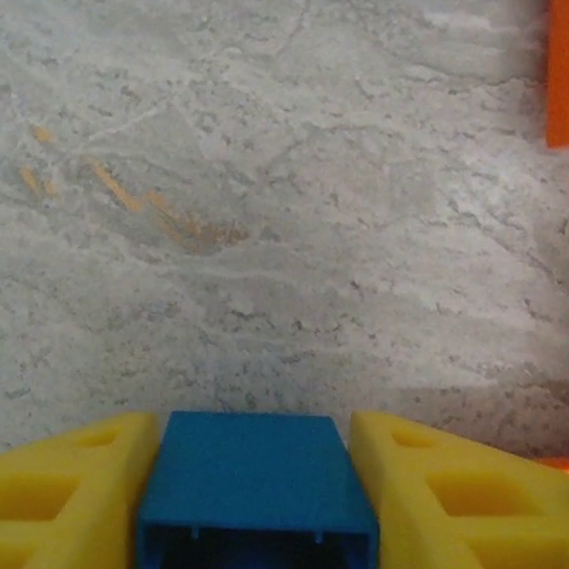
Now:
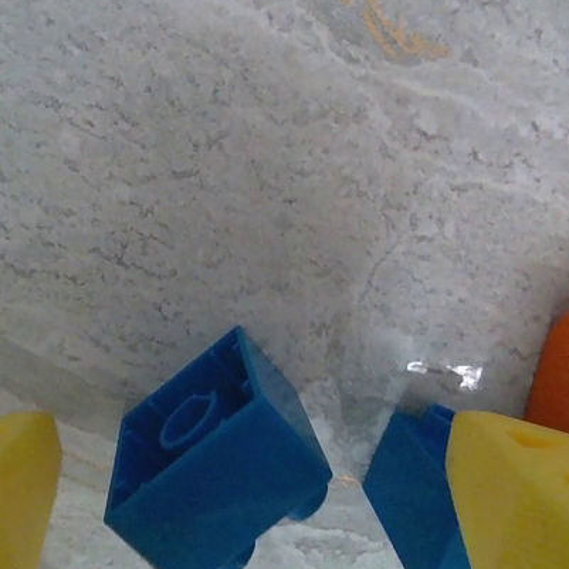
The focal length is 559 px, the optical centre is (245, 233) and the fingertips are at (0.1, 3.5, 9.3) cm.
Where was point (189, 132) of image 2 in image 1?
[14, 355]
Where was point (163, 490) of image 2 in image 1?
out of view
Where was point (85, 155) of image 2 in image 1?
out of view
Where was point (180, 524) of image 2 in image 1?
out of view
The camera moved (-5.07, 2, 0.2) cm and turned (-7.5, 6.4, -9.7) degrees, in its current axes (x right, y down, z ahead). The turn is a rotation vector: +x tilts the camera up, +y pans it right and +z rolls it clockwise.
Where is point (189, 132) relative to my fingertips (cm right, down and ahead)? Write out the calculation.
Match in image 1: (14, 355)
Lens distortion: small
Without the rotation = (14, 355) rotated by (7.5, -6.4, 9.7) degrees = (-71, 238)
Disparity in x = -71 - 189 = -260 px
Pixels from centre = -71 - 245 = -316 px
Depth = (focal length * move right - pixels from centre * move ahead) / disparity = (559 * (-5.07) - (-316) * 0.2) / (-260) = (-2834.13 - (-63.2)) / (-260) = -2770.93 / (-260) = 10.7 cm
Right of the camera = (x - centre x) * depth / focal length = (189 - 245) * 10.7 / 559 = -1.1 cm
Down from the camera = (y - centre y) * depth / focal length = (132 - 233) * 10.7 / 559 = -1.9 cm
Offset = (right, down, depth) - fingertips = (-1.1, -1.9, 10.7) - (0.1, 3.5, 9.3) = (-1.2, -5.4, 1.4) cm
Would the fingertips close on that exact spot? no
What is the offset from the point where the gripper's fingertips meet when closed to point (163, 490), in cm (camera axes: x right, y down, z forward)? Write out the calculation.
Match in image 1: out of view, so can't triangulate
Depth by eye ~ 8.5 cm
Right of the camera = (x - centre x) * depth / focal length = (163 - 245) * 8.5 / 559 = -1.2 cm
Down from the camera = (y - centre y) * depth / focal length = (490 - 233) * 8.5 / 559 = 3.9 cm
Offset = (right, down, depth) - fingertips = (-1.2, 3.9, 8.5) - (0.1, 3.5, 9.3) = (-1.3, 0.4, -0.8) cm
Would the fingertips close on that exact spot? yes
